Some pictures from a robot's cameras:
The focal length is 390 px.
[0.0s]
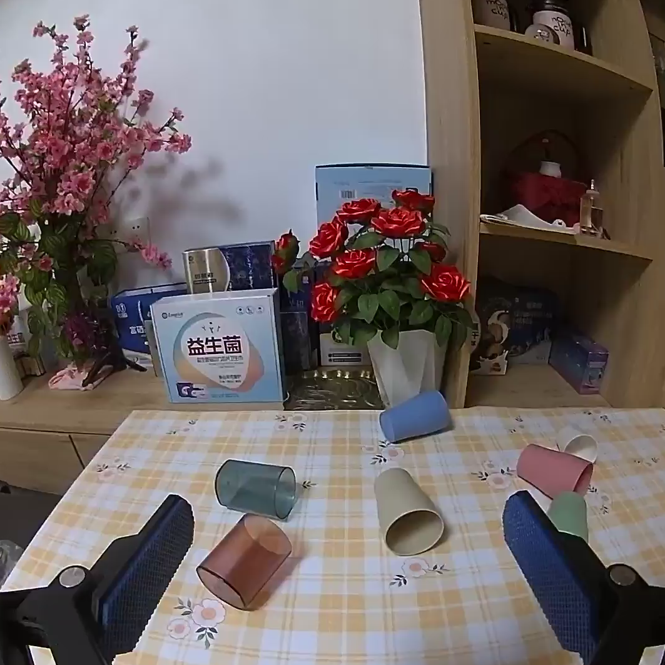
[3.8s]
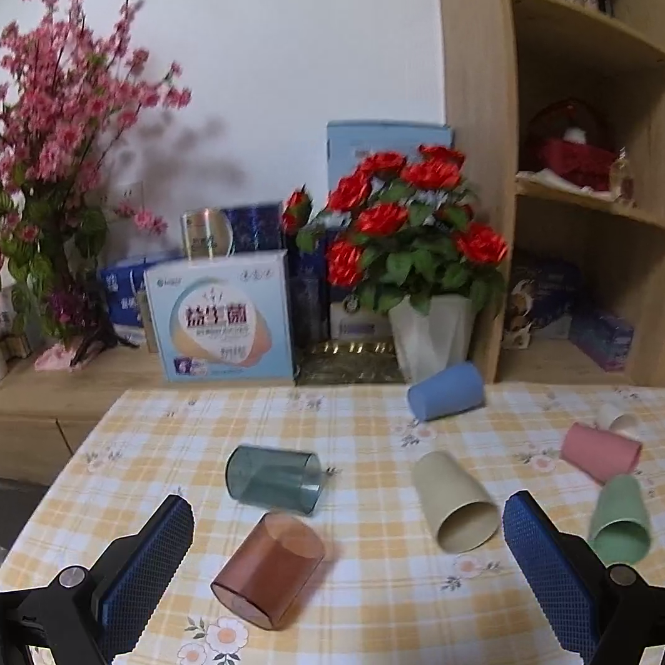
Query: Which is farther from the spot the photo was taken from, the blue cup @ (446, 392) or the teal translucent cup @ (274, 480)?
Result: blue cup
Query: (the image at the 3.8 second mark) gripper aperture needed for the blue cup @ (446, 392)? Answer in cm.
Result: 6.9
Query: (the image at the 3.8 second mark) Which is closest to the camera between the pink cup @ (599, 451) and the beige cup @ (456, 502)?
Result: beige cup
